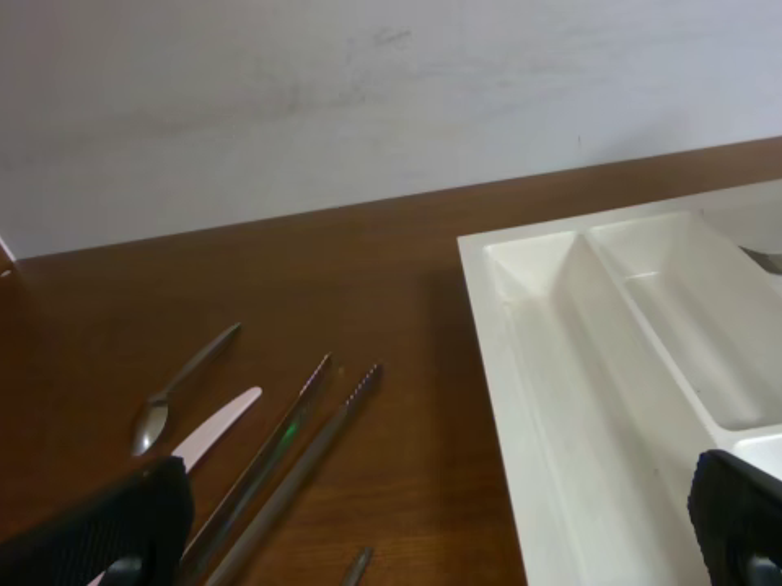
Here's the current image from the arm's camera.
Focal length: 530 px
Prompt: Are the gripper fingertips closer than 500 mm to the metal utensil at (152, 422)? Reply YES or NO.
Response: YES.

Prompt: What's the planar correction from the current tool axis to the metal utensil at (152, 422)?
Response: Left by 199 mm, down by 162 mm.

